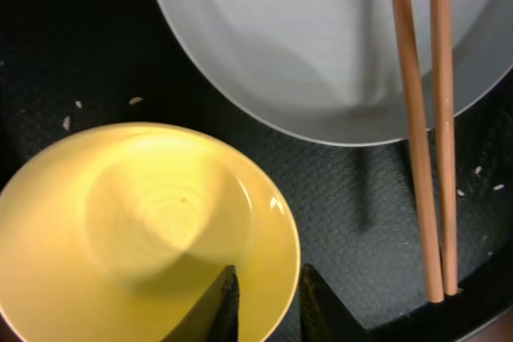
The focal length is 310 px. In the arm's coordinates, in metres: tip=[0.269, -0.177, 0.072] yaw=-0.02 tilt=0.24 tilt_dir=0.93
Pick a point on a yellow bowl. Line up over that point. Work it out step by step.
Yellow bowl: at (139, 207)
Going straight down, the gripper lands at: (250, 200)
Offset right in the image ≈ -0.058 m
Offset up in the image ≈ -0.003 m
Image right, in the arm's axes = (cos(yaw), sin(yaw)) = (cos(-0.02), sin(-0.02)) = (1.000, -0.020)
Image up, in the arm's axes = (-sin(yaw), cos(yaw)) = (0.020, 1.000)
Move = offset right × image right + offset up × image up = -0.058 × (1.000, -0.020) + (-0.003) × (0.020, 1.000) = (-0.058, -0.002) m
Goal = tip + move = (0.269, -0.177) + (-0.058, -0.002) = (0.211, -0.179) m
Length of the move = √((-0.058)² + (-0.002)²) = 0.058 m
Already lined up (within 0.02 m)? 0.058 ≥ 0.02, so no
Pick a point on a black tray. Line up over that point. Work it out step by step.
Black tray: at (63, 51)
Going straight down, the gripper lands at: (250, 200)
Offset right in the image ≈ -0.084 m
Offset up in the image ≈ 0.073 m
Image right, in the arm's axes = (cos(yaw), sin(yaw)) = (cos(-0.02), sin(-0.02)) = (1.000, -0.020)
Image up, in the arm's axes = (-sin(yaw), cos(yaw)) = (0.020, 1.000)
Move = offset right × image right + offset up × image up = -0.084 × (1.000, -0.020) + 0.073 × (0.020, 1.000) = (-0.083, 0.075) m
Goal = tip + move = (0.269, -0.177) + (-0.083, 0.075) = (0.186, -0.102) m
Length of the move = √((-0.083)² + 0.075²) = 0.112 m
Already lined up (within 0.02 m)? 0.112 ≥ 0.02, so no
